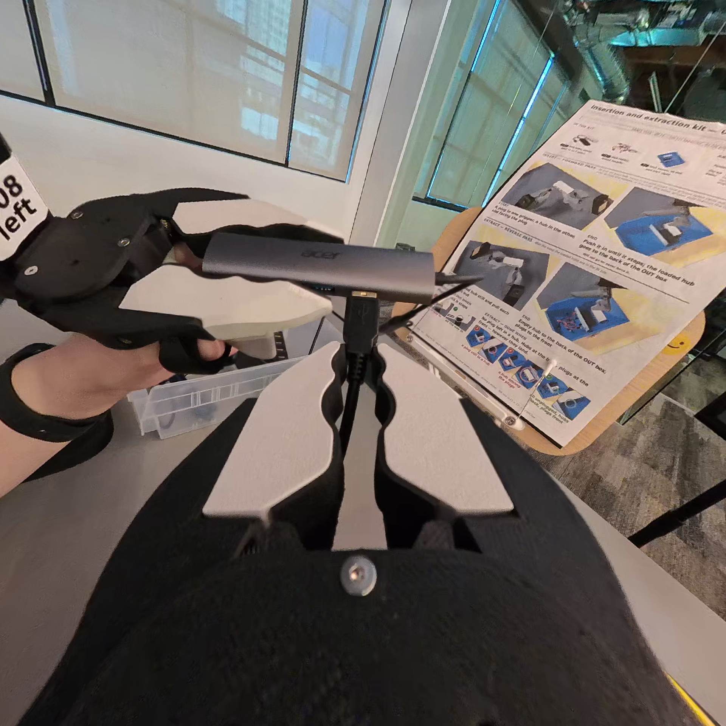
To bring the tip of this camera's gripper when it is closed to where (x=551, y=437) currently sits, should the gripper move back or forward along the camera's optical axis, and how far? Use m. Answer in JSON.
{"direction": "forward", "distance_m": 0.223}

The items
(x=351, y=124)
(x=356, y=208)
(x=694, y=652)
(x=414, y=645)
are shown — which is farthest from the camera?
(x=356, y=208)

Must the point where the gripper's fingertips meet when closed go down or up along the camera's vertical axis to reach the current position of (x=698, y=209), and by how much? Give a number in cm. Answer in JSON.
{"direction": "up", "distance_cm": 16.6}

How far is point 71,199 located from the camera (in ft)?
6.607

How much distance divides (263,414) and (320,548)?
0.983 ft

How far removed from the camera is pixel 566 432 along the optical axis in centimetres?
36.5

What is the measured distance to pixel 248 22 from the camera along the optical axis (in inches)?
82.77

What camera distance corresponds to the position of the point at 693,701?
316 mm

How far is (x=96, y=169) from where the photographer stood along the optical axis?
200.5cm

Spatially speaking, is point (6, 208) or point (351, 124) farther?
point (351, 124)

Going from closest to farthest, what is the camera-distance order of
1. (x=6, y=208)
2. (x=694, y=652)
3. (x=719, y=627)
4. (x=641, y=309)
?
(x=6, y=208) < (x=641, y=309) < (x=694, y=652) < (x=719, y=627)

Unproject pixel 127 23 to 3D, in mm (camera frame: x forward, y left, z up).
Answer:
(1787, 1381, 1991)

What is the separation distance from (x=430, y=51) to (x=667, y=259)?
10.952 feet

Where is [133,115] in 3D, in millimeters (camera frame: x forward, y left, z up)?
(2004, 1511, 1630)

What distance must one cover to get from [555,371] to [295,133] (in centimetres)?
317.7

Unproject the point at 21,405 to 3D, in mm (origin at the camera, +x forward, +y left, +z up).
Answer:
(181, 203, -26)

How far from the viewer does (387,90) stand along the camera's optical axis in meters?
2.883

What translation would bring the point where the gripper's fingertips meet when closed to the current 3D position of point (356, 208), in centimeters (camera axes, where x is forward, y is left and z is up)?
(332.0, 7.8, 175.0)

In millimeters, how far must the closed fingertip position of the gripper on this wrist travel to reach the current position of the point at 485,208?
429

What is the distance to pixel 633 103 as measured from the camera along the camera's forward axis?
4.296 meters

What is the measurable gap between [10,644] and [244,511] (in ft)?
1.099

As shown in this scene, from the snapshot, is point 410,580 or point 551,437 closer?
point 410,580

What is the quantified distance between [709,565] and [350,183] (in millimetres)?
3817

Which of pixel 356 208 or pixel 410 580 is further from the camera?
pixel 356 208

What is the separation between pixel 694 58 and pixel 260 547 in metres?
5.920

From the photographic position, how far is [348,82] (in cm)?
272.3

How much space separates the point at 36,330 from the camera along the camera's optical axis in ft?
1.509
